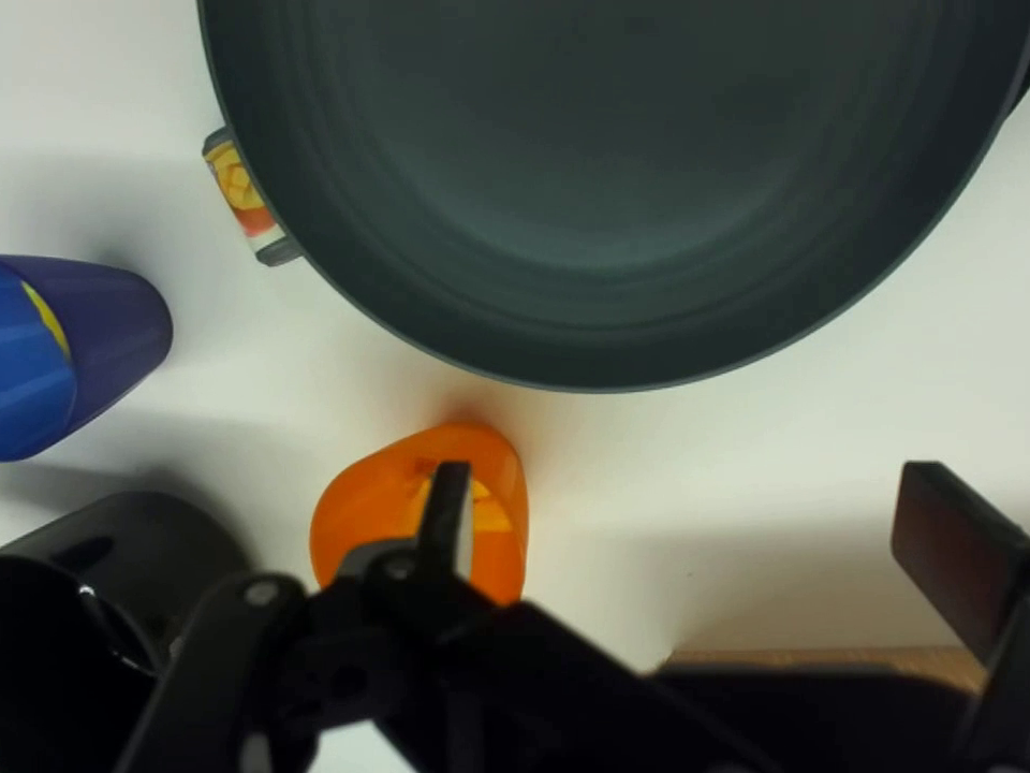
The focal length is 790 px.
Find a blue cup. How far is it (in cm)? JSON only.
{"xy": [28, 336], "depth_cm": 34.5}
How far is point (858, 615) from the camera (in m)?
0.340
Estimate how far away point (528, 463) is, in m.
0.347
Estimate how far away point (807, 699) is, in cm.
9.1
